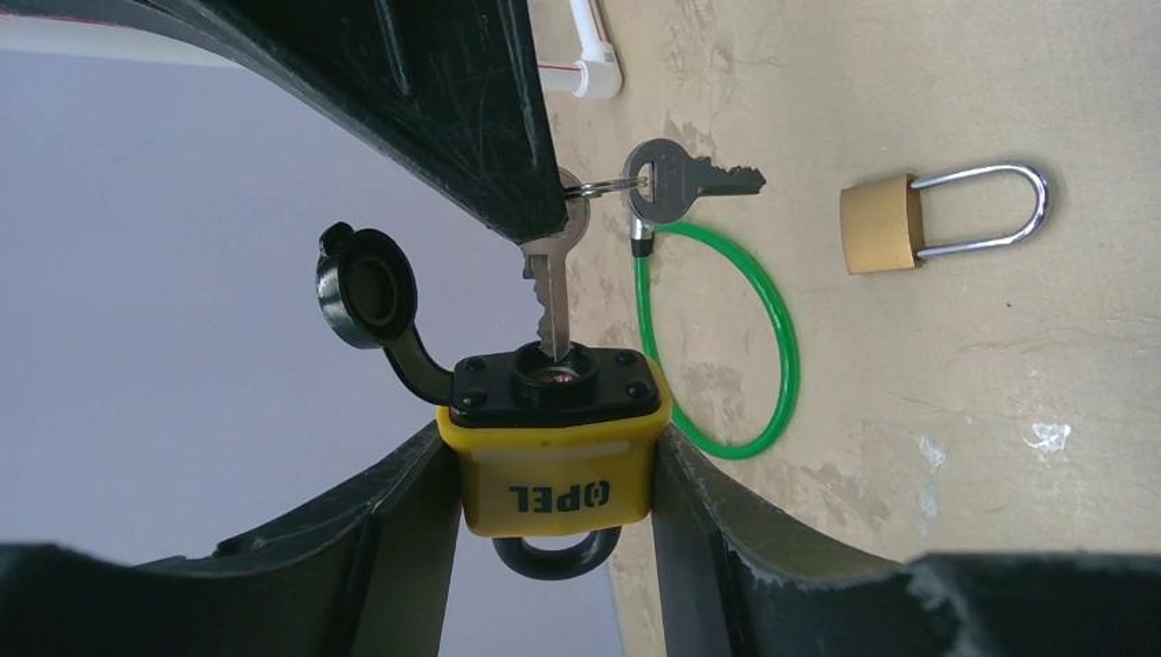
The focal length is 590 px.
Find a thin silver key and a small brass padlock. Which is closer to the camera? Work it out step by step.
Thin silver key: at (545, 252), depth ≈ 12.0 cm
Small brass padlock: at (881, 212), depth ≈ 36.0 cm
Comparison: 12.0 < 36.0
Answer: thin silver key
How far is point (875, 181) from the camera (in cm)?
37.6
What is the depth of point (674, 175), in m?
0.135
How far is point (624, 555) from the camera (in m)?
0.722
